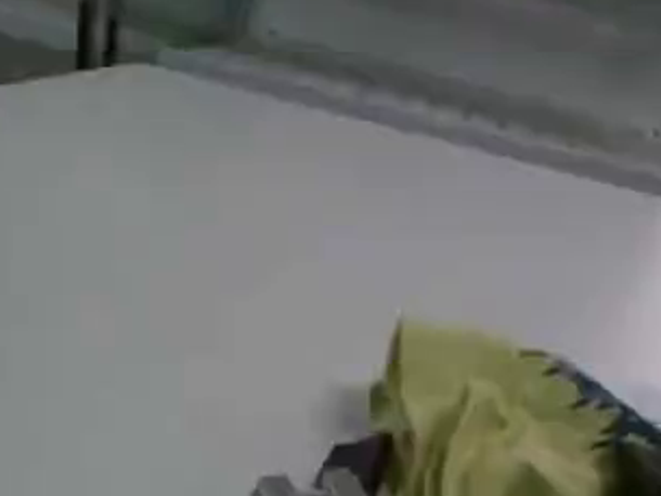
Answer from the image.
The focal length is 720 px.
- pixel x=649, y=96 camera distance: 132.5 cm
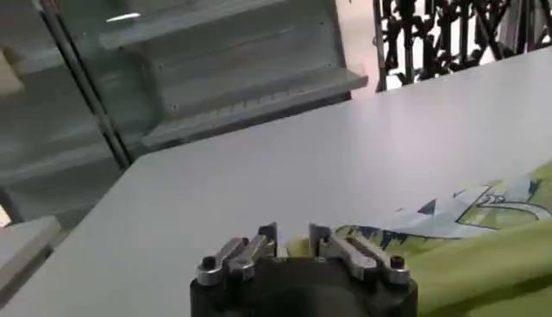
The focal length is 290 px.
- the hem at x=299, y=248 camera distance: 23.9 cm
